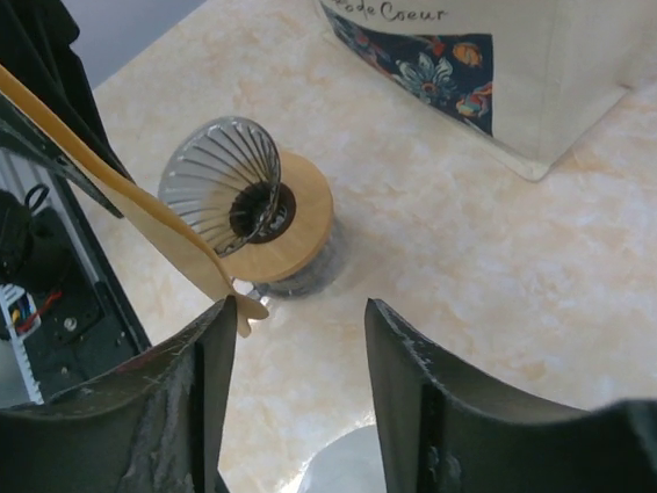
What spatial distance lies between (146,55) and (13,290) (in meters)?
0.388

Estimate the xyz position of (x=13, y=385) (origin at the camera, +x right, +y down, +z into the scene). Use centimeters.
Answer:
(-36.2, 16.0, 50.4)

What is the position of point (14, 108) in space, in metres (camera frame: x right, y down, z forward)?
(-0.095, -0.042, 0.133)

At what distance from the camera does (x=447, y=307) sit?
0.424m

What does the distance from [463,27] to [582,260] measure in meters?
0.227

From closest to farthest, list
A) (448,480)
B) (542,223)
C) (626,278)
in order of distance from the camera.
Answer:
1. (448,480)
2. (626,278)
3. (542,223)

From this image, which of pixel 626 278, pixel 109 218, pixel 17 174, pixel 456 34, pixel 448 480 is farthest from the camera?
pixel 17 174

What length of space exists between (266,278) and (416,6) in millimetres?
234

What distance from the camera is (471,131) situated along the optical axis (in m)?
0.486

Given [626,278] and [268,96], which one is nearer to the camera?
[626,278]

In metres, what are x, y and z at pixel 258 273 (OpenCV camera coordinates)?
(-0.056, 0.021, 0.365)

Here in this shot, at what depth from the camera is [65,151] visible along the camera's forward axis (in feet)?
0.414

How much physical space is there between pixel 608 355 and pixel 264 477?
1.025 feet

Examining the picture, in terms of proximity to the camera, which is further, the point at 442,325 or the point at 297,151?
the point at 297,151

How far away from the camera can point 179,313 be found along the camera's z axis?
1.611 ft

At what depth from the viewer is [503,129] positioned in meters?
0.429

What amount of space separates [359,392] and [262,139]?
0.239 metres

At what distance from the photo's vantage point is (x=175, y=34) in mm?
680

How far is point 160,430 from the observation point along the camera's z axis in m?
0.070

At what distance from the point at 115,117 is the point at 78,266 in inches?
9.18

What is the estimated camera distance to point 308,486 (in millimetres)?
192

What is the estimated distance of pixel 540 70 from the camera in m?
0.344

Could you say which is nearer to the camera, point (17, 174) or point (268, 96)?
point (268, 96)
